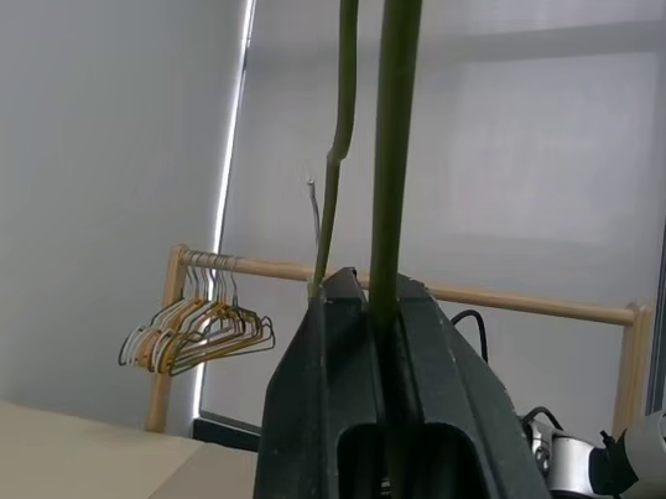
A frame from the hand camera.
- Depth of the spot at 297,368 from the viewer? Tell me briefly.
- 6.8 cm or so.
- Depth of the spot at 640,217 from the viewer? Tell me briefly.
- 108.1 cm or so.
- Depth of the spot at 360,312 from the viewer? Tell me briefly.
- 7.4 cm or so.
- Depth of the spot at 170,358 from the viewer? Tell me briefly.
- 72.1 cm or so.
